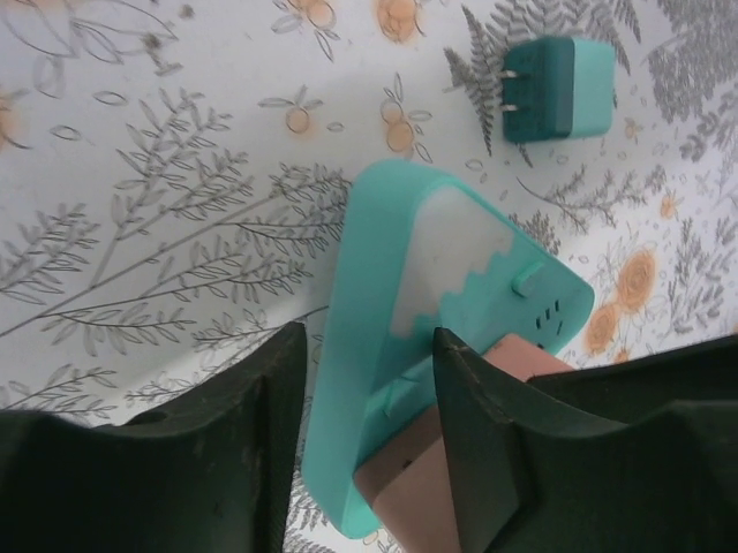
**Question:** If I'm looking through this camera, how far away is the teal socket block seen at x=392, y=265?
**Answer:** ~134 mm

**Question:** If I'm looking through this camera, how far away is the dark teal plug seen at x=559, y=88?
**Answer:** ~181 mm

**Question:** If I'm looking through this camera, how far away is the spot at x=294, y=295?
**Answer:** ~168 mm

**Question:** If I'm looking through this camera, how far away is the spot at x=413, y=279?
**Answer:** ~136 mm

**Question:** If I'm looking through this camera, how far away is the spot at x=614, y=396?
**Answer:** ~135 mm

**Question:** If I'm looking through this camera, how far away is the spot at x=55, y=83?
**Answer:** ~122 mm

